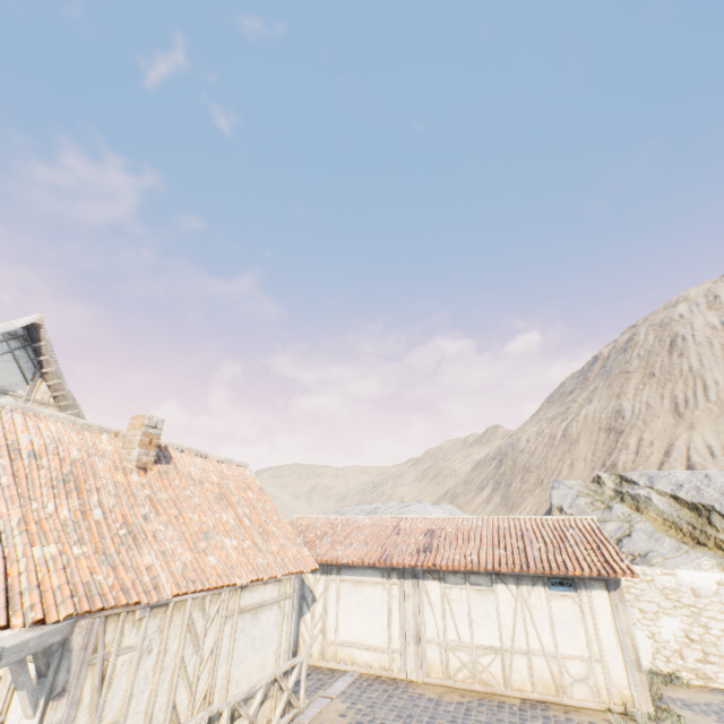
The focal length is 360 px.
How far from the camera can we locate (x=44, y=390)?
39.8 feet

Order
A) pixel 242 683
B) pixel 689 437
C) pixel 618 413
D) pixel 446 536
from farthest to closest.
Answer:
pixel 618 413 → pixel 689 437 → pixel 446 536 → pixel 242 683

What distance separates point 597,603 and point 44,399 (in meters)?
18.0

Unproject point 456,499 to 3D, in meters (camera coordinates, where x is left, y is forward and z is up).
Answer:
(-17.27, 66.19, -25.13)

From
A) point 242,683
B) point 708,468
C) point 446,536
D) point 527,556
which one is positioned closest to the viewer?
point 242,683

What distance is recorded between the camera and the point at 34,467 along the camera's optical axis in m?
5.95

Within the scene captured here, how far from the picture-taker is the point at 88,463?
6957 mm

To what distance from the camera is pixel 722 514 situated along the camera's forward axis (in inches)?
582

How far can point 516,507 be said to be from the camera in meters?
46.1

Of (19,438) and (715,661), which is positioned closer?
(19,438)

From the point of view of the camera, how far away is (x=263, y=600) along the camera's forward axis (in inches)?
324

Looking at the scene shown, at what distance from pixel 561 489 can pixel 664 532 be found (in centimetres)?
644

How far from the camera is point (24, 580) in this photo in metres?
4.52

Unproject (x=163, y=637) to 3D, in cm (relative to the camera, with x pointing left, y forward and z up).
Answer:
(321, 586, -446)

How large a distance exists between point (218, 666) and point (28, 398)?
10.4m

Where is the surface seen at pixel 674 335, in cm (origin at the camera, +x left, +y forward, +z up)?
(-4858, 5622, 413)

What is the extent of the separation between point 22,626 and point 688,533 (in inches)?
850

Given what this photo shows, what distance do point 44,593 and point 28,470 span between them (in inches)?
88.8

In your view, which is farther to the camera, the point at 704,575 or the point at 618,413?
the point at 618,413

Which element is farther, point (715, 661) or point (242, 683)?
point (715, 661)

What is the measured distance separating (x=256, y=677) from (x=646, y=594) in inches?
485

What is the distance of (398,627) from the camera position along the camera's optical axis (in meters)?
11.3

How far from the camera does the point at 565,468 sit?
4662 centimetres
